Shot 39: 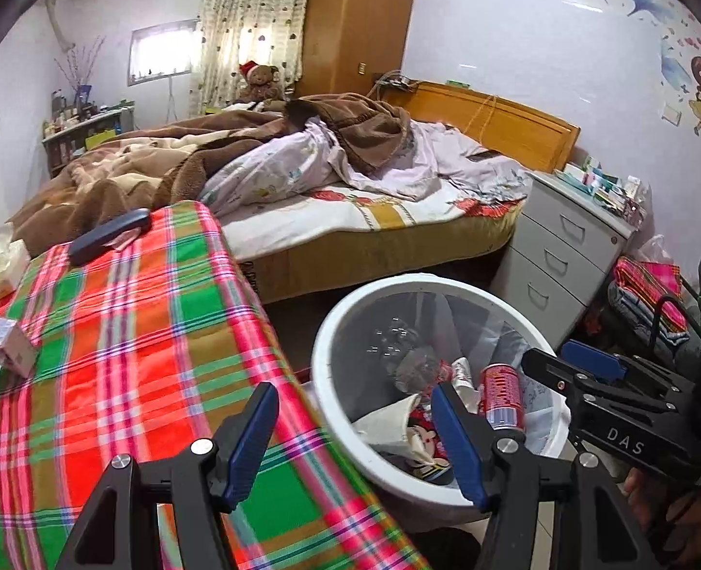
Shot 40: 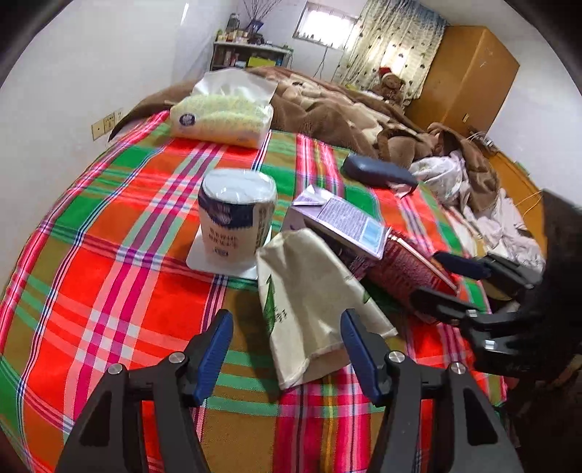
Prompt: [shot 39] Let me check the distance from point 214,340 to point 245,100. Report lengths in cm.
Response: About 254.8 cm

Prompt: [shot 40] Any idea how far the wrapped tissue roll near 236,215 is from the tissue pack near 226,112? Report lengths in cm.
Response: About 21.2 cm

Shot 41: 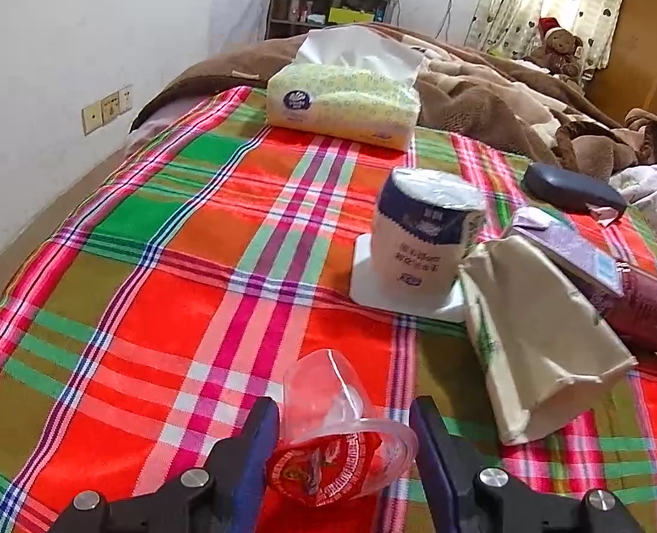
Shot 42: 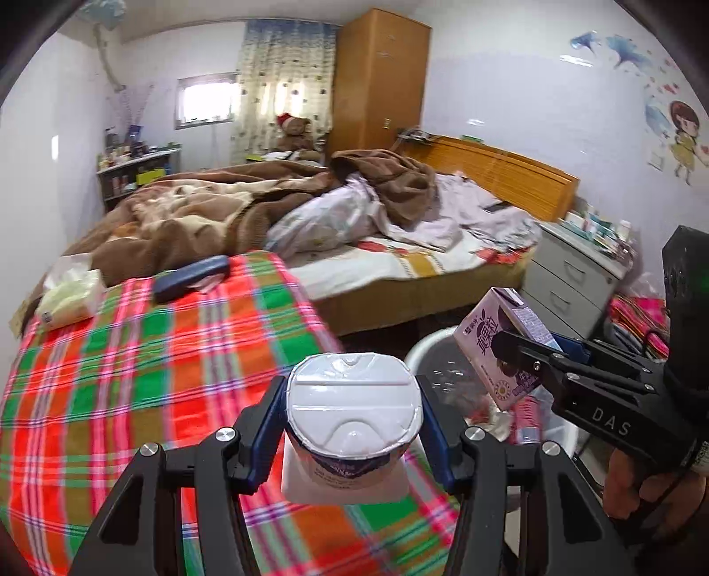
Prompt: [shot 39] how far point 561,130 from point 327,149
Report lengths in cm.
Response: About 103.9 cm

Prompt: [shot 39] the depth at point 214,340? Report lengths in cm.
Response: About 23.2 cm

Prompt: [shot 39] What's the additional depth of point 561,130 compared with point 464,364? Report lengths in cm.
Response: About 62.6 cm

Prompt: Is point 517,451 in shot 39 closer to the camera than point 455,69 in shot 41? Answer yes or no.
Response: Yes

